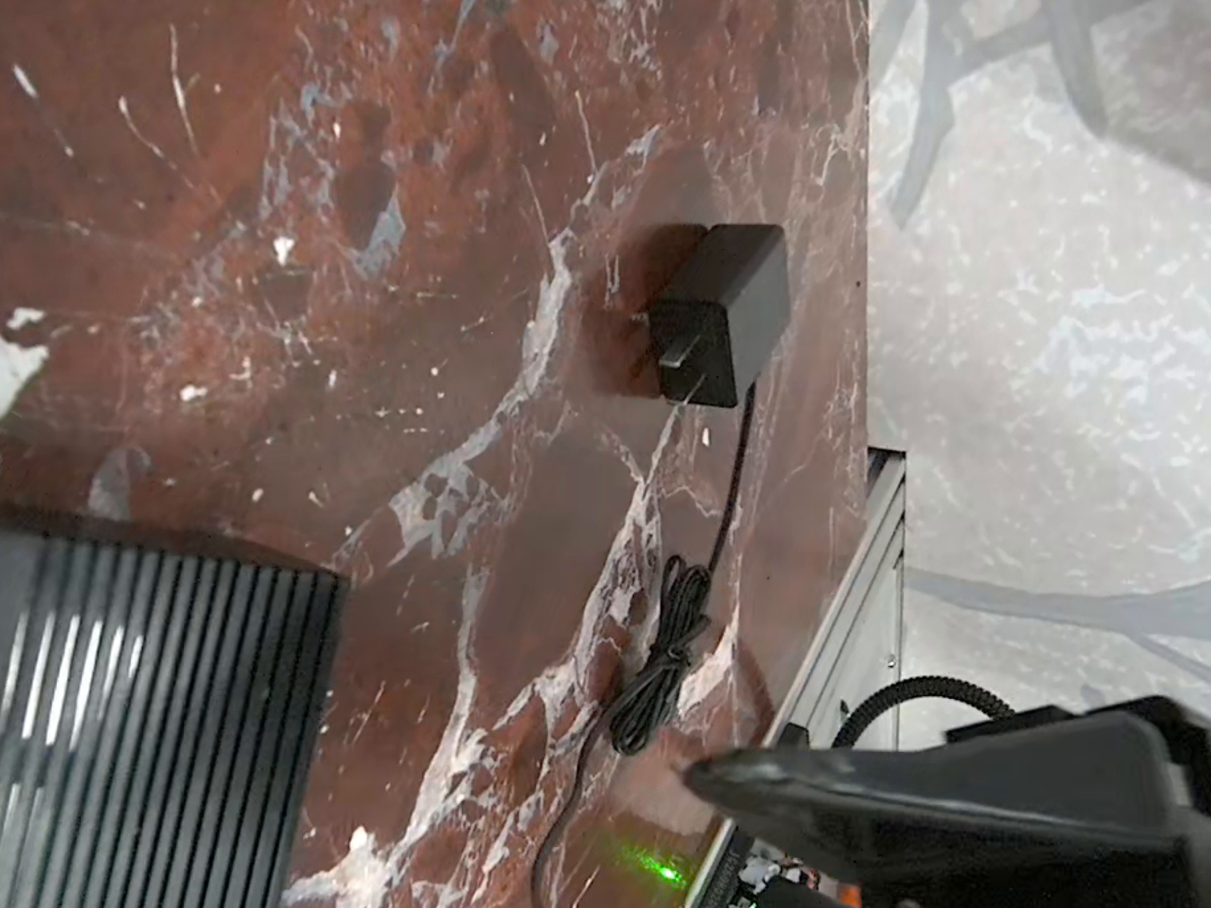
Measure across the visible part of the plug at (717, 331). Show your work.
Actual size ≈ 5.5 cm
Opposite edges: (717, 227), (717, 405)
Size in the image = 405 − 227 = 178 px
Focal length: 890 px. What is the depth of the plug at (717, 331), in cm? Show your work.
Depth = focal length × actual size ÷ size in the image = 890 × 5.5 ÷ 178 = 27.5 cm
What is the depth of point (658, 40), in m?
0.25
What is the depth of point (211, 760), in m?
0.13
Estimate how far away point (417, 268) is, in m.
0.19
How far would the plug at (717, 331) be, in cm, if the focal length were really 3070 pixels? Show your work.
Depth = focal length × actual size ÷ size in the image = 3070 × 5.5 ÷ 178 = 94.9 cm
